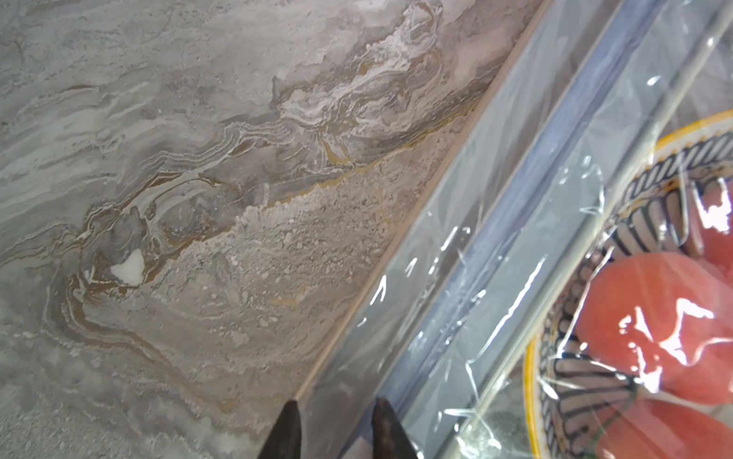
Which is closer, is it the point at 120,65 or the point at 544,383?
the point at 544,383

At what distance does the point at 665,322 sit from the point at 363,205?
4.91 inches

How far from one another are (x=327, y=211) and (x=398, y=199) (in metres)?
0.04

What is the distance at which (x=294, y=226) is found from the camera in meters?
0.17

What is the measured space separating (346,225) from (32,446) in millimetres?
218

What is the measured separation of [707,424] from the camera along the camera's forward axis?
11.3cm

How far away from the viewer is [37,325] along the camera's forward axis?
6.63 inches

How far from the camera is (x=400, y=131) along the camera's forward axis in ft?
0.57

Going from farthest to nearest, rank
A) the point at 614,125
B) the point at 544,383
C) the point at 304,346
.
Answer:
the point at 304,346, the point at 544,383, the point at 614,125

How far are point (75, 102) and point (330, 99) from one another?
0.532 ft

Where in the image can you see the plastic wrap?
(474, 276)

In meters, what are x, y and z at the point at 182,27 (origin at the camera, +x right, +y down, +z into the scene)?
(-0.113, -0.115, 0.183)

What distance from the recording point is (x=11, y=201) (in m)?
0.18

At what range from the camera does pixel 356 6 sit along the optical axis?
181 millimetres

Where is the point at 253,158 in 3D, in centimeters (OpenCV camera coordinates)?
(-6.5, -3.8, 17.4)

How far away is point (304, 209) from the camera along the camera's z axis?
171 mm

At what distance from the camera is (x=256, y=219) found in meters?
0.17
